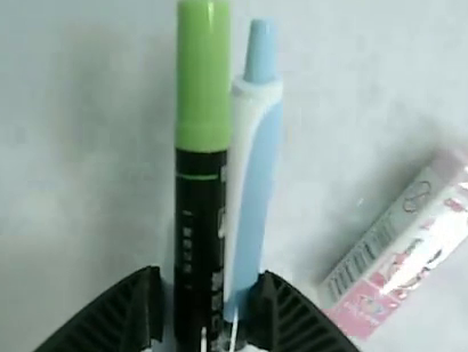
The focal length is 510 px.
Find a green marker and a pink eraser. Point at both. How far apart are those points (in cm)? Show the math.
Green marker: pixel (201, 114), depth ≈ 11.2 cm
Pink eraser: pixel (410, 245), depth ≈ 15.6 cm
Difference across the image ≈ 6.9 cm
Depth difference = 15.6 − 11.2 = 4.4 cm
Straight-line distance = √(difference across the image² + depth difference²) = √(6.9² + 4.4²) = 8.2 cm
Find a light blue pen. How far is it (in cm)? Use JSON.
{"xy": [252, 137], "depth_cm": 12.3}
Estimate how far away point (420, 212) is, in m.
0.15
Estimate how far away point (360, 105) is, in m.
0.15
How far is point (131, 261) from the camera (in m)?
0.17
